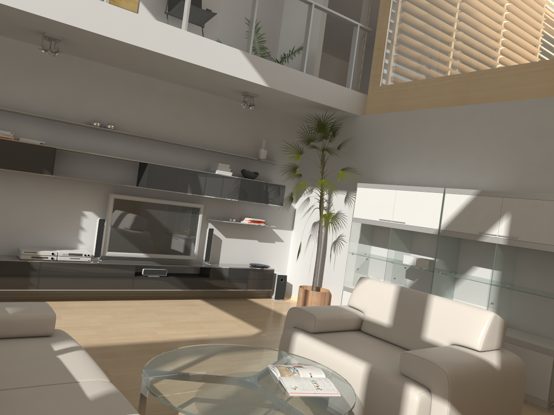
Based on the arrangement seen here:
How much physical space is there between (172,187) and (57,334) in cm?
308

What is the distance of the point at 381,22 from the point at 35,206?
4.86 meters

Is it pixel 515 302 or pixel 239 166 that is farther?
pixel 239 166

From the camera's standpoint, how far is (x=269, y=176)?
22.9 feet

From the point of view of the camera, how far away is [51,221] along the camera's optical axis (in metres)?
5.30

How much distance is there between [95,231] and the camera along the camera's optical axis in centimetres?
559

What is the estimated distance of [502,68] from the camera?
4983 millimetres

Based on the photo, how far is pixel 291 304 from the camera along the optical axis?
6.76 m

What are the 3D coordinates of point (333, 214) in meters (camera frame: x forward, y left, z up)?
(6.04, -0.71, -0.09)

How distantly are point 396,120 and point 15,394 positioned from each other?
5.02 metres

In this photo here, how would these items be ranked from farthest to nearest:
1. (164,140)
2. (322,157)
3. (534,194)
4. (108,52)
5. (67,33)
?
(322,157)
(164,140)
(108,52)
(67,33)
(534,194)

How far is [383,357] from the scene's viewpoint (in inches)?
129

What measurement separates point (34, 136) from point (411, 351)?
4.37m

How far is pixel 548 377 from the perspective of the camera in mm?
3871

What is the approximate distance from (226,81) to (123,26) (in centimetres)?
136

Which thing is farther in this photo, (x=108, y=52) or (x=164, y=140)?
(x=164, y=140)

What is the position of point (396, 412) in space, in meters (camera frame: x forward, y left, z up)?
(2.81, -0.70, -1.20)

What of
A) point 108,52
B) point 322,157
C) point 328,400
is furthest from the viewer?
point 322,157

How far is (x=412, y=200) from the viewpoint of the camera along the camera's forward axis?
511cm

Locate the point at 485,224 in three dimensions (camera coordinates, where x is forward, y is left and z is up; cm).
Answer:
(443, -192, -16)

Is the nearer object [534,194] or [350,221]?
[534,194]

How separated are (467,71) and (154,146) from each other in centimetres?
375

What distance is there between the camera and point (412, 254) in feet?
18.1
